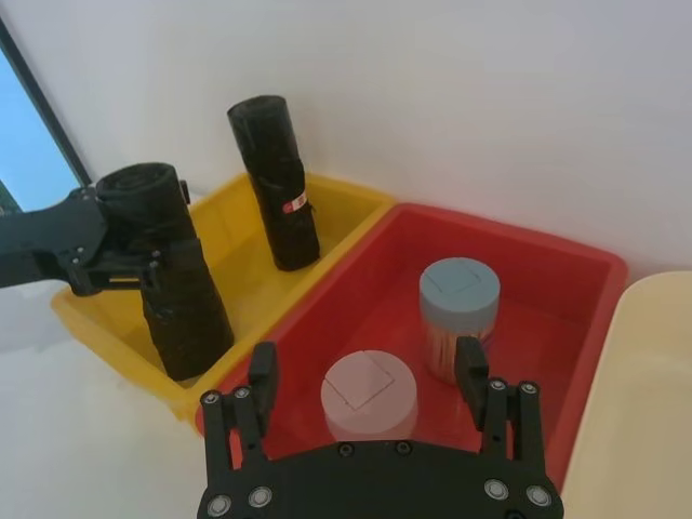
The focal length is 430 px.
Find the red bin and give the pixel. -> (562, 314)
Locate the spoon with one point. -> spoon not visible
